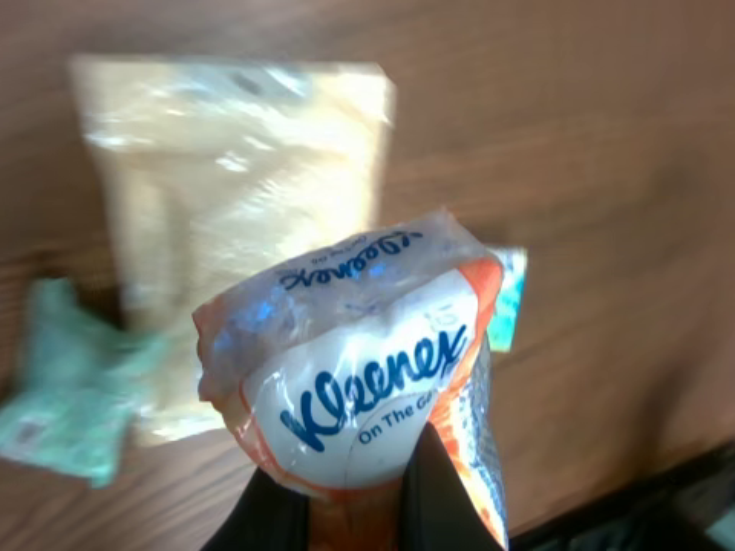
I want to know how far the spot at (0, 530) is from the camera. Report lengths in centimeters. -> I'd estimate 30.4 cm.
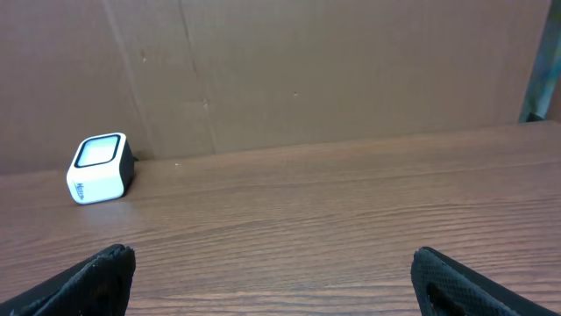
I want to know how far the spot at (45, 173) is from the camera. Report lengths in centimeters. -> I'd estimate 67.0 cm.
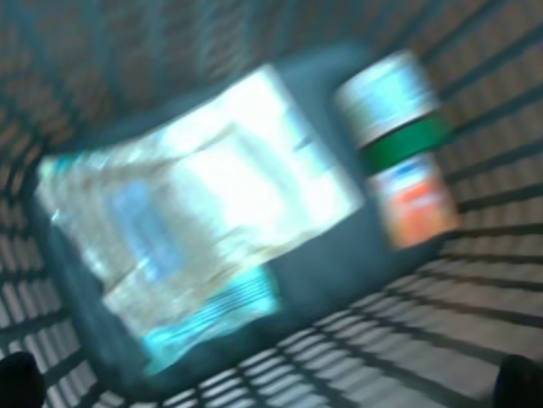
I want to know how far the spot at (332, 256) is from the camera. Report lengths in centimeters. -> I'd estimate 42.3 cm.
